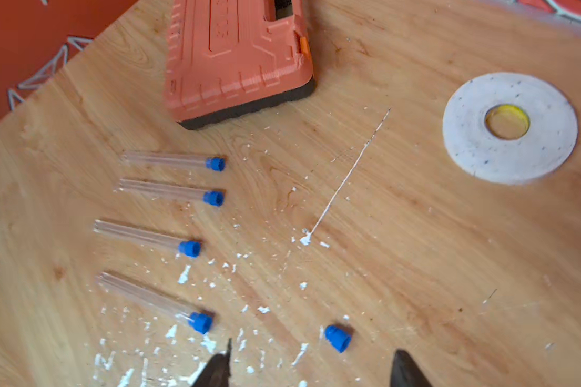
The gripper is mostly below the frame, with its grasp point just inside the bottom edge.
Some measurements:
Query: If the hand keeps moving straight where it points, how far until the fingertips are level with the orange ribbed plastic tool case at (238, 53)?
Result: I'd say 15.6 in.
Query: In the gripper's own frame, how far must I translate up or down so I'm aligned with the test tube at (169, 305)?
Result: In the end effector's frame, the vertical correction needed to align with the test tube at (169, 305) is 7.9 in down.
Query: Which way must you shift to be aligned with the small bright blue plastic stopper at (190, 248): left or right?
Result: Left.
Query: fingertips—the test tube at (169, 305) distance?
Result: It measures 13.0 in.
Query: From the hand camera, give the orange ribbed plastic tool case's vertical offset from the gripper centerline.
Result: Nudge it 0.4 in up.
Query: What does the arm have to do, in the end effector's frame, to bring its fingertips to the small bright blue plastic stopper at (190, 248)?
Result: Move 5.3 in left, 6.2 in down and 9.7 in forward.
